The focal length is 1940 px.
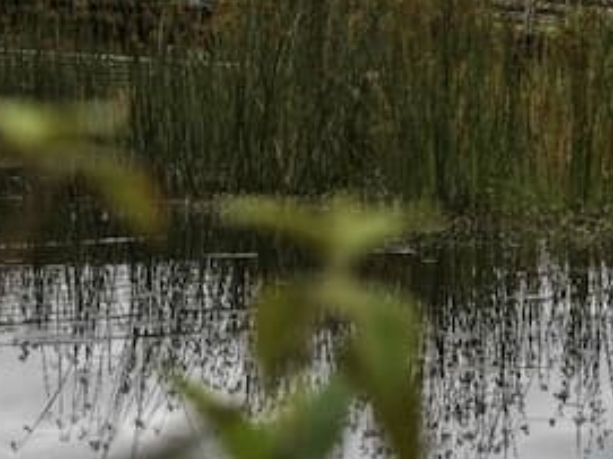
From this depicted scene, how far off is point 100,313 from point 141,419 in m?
1.48

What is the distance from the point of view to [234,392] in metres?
4.37

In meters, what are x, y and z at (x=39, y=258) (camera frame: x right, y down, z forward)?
(-0.89, 0.10, 6.57)

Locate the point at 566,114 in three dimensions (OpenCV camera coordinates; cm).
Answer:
(113, -50, 839)

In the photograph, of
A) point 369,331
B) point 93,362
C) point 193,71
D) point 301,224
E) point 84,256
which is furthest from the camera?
point 193,71

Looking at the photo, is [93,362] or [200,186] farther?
[200,186]

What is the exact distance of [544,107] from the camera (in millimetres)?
8364

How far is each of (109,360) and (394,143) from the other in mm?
3234

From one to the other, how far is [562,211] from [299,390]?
406cm

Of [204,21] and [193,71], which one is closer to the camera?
[193,71]

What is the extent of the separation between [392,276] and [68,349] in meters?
1.82

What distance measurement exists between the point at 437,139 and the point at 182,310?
2489 mm

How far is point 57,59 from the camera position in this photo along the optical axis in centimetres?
847

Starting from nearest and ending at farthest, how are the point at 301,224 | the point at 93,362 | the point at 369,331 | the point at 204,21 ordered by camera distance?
the point at 369,331
the point at 301,224
the point at 93,362
the point at 204,21

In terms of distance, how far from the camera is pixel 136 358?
472cm

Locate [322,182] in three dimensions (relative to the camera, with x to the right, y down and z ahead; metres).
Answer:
(0.07, -0.19, 7.90)

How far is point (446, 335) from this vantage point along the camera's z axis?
5.30m

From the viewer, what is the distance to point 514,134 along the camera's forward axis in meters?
8.11

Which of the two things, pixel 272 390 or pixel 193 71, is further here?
pixel 193 71

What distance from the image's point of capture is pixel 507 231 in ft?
24.9

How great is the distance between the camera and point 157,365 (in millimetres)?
4636

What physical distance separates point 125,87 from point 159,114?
250mm

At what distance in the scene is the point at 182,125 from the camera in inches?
317
